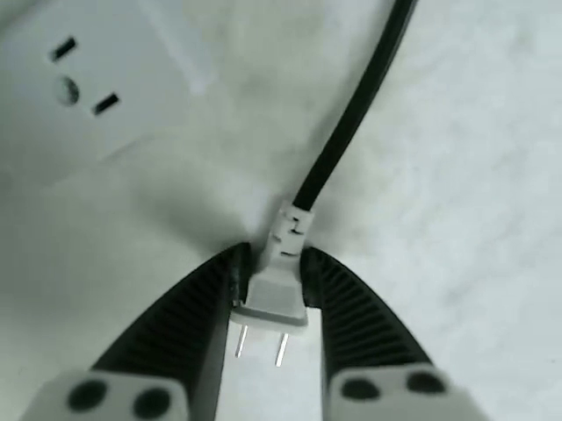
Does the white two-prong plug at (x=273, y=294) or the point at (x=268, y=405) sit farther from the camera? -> The point at (x=268, y=405) is the more distant one.
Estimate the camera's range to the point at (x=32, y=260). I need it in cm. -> The point at (x=32, y=260) sits about 12.1 centimetres away.
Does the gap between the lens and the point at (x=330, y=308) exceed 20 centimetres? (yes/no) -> No
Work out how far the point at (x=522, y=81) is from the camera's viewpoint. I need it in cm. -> Depth: 9.4 centimetres.
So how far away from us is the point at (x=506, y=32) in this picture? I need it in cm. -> Maybe 9.0 centimetres.
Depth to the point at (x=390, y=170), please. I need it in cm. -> 10.5 centimetres, roughly.
